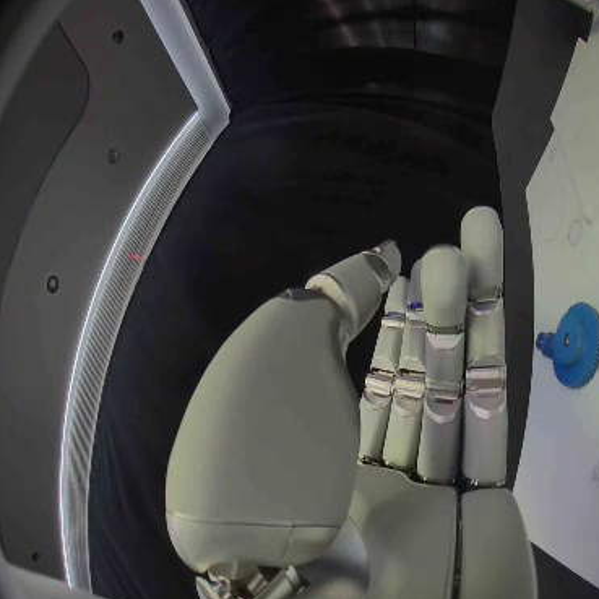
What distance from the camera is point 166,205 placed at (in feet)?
4.01

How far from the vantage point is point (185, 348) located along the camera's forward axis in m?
0.85

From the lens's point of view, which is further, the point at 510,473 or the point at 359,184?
the point at 359,184

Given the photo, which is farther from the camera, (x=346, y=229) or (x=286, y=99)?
(x=286, y=99)

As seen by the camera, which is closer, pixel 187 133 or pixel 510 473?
pixel 510 473

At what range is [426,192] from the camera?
2.274ft

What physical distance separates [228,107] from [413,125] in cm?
128.0

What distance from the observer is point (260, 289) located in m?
0.79

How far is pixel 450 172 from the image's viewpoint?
68.7 cm

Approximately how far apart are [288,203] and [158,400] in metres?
0.86

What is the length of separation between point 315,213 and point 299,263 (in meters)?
0.18

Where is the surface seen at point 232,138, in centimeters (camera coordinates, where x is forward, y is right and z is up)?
(128.1, -44.4, 81.7)

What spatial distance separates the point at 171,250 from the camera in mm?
1095

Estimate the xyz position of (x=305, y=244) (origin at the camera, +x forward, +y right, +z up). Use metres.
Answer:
(0.788, 0.021, 0.157)

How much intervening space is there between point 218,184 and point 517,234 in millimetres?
1262

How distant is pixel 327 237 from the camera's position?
2.512 ft

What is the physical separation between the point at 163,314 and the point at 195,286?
0.22 metres

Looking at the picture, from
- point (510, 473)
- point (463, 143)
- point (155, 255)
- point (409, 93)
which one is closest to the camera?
point (510, 473)

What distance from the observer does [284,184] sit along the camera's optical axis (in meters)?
0.94

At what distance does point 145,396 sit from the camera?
2.834 feet

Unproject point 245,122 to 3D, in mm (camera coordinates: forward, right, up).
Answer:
(1309, -380, 932)

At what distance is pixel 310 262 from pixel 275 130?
0.78 meters

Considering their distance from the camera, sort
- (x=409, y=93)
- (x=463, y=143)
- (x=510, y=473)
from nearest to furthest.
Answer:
(x=510, y=473) → (x=463, y=143) → (x=409, y=93)
